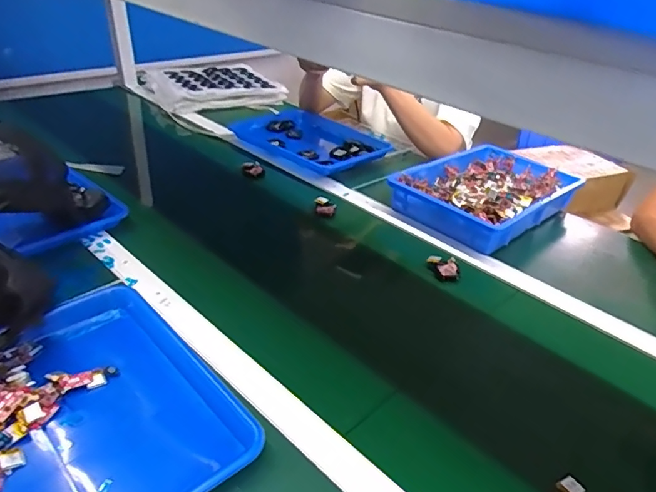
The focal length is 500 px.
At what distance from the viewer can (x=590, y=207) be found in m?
2.157

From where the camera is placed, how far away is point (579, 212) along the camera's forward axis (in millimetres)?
2137

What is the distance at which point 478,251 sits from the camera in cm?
80.5

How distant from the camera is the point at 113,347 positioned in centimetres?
61.3

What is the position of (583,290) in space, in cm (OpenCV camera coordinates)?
(44.2, 7.7, 82.6)

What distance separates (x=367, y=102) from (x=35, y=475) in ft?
3.535

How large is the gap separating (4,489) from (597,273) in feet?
2.848

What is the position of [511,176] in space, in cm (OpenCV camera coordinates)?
(39.2, -14.9, 103.8)

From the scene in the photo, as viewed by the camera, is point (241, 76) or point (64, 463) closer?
point (64, 463)

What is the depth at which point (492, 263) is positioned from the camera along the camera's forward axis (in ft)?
2.606

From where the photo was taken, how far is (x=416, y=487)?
1.796 ft

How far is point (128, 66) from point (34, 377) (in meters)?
1.045

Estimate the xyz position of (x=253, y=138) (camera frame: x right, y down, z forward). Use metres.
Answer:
(-0.169, -0.247, 1.165)

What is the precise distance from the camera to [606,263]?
85.1 cm

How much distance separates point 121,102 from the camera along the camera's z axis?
1417 mm

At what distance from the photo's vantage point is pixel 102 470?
469mm

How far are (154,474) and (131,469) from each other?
22mm

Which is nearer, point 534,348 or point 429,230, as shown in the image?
point 429,230

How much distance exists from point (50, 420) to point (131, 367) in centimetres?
10.0

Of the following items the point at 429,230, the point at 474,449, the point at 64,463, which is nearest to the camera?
the point at 64,463

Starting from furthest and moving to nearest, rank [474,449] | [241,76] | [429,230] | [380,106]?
[241,76]
[380,106]
[429,230]
[474,449]

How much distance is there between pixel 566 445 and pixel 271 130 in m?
1.029

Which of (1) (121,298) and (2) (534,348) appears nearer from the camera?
(1) (121,298)
